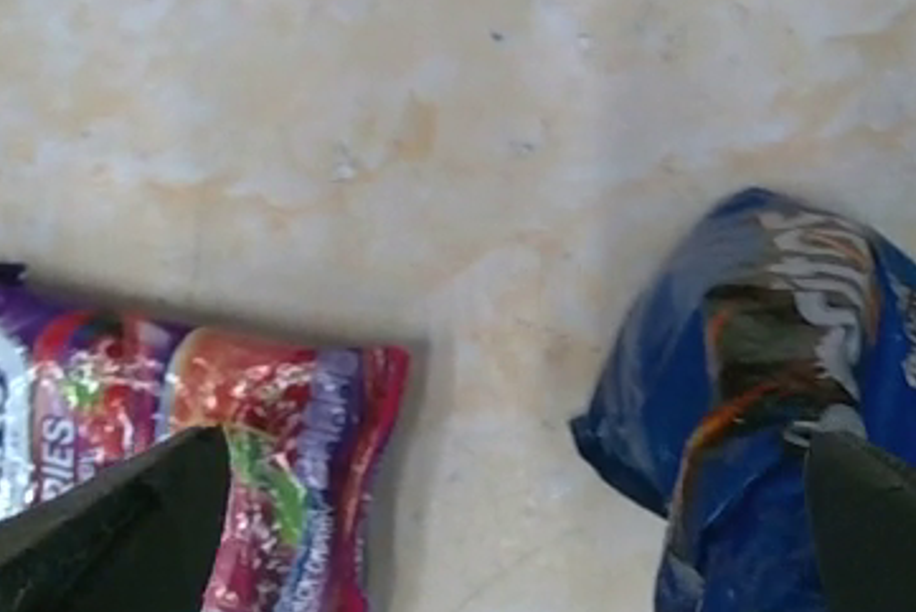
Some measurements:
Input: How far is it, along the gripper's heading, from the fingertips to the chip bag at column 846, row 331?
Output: Around 4 cm forward.
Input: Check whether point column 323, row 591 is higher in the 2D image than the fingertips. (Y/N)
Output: N.
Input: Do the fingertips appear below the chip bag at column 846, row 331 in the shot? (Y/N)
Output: Y.
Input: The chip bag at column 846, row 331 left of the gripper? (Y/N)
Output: N
